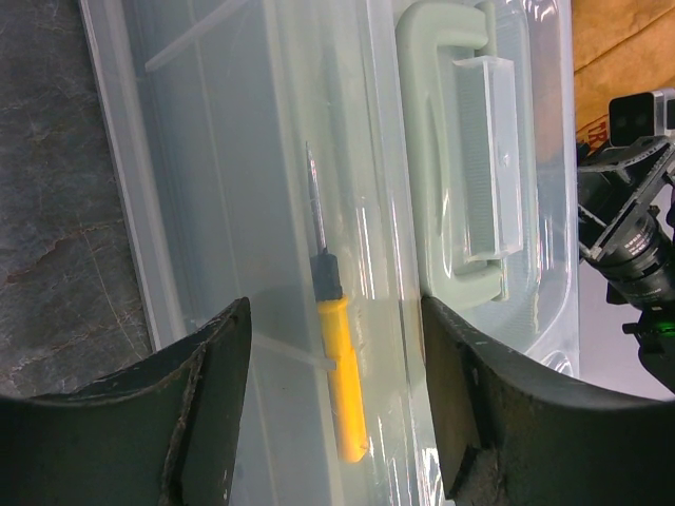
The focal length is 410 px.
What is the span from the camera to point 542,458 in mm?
60

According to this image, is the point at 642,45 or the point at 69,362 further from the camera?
the point at 642,45

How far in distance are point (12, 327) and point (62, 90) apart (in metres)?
0.142

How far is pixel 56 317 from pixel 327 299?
20.3 cm

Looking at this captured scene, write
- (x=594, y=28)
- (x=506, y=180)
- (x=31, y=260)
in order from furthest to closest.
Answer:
(x=594, y=28) → (x=31, y=260) → (x=506, y=180)

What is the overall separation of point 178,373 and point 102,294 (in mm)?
218

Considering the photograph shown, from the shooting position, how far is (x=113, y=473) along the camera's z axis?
0.198ft

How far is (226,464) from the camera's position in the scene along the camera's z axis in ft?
0.363

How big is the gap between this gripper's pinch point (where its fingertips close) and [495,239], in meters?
0.087

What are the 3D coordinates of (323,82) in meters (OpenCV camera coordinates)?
(-0.007, -0.054, 0.130)

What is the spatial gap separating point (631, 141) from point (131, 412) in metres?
0.415

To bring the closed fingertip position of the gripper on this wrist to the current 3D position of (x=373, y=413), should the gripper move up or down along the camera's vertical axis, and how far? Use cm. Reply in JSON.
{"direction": "down", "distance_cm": 3.8}

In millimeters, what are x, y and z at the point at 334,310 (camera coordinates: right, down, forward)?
(-3, 19, 138)

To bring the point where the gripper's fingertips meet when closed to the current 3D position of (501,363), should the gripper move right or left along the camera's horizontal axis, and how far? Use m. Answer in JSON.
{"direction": "right", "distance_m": 0.035}

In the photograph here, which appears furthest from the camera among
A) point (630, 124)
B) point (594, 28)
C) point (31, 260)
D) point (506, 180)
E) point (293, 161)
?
point (594, 28)

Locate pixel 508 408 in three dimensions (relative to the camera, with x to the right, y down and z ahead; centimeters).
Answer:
(2.9, 2.7, 7.1)

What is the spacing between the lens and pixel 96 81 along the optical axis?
0.254 m

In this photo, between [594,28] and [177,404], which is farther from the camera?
[594,28]

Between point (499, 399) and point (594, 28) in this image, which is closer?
point (499, 399)

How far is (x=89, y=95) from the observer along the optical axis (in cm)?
25.3

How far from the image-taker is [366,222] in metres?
0.138

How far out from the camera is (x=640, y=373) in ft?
2.511

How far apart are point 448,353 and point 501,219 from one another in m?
0.107

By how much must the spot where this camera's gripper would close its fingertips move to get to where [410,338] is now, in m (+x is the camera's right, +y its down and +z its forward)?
(0.027, 0.011, 0.002)

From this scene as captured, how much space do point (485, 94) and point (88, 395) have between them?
0.582 feet

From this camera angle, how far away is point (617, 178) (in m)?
0.295

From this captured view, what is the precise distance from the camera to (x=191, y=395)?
86mm
